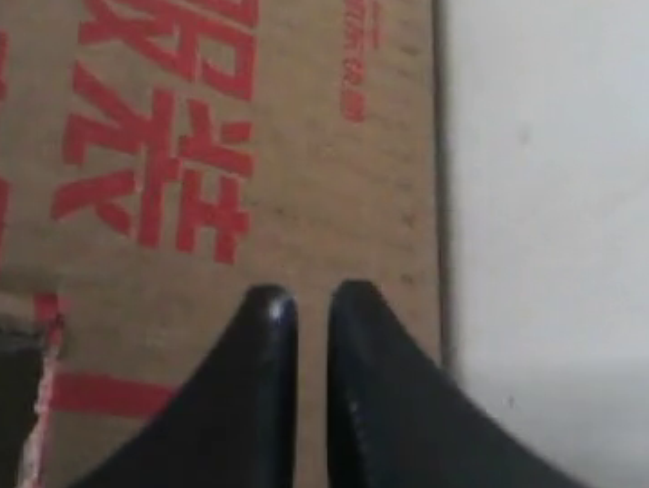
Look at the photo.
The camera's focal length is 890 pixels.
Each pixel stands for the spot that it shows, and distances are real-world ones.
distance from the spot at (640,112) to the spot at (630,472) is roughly 0.061 meters
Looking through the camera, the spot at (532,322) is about 0.169 meters away.
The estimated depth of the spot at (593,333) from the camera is 0.159 meters.
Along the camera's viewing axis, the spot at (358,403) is 0.091 meters out.
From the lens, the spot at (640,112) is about 0.162 meters away.
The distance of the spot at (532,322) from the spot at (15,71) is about 0.101 meters.
